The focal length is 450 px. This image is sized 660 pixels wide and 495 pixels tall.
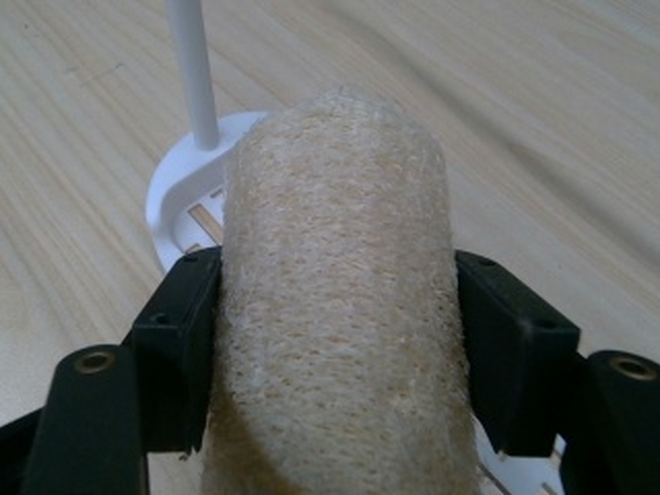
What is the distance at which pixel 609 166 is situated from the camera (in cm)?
17.3

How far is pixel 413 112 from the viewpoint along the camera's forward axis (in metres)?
0.17

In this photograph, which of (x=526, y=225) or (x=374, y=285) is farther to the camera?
(x=526, y=225)

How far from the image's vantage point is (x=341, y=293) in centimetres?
6.3

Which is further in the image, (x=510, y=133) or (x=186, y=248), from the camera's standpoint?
(x=510, y=133)

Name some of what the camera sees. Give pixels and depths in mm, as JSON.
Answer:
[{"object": "beige loofah sponge", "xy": [337, 207], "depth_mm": 67}]

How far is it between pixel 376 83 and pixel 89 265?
0.12m

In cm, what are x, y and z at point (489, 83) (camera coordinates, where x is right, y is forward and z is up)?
(6.3, 18.4, 6.5)

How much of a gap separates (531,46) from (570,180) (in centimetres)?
6.8

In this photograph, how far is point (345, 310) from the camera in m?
0.06

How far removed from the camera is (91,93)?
0.16 meters

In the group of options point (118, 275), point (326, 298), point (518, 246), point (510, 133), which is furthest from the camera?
point (510, 133)

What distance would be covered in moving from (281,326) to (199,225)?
83 millimetres

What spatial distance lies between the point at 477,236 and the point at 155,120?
0.12 metres

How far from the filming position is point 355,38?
0.19 m

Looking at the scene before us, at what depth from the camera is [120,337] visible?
12.1 centimetres

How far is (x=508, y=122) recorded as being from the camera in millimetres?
176

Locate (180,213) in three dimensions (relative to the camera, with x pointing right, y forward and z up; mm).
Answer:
(-46, 134, 10)
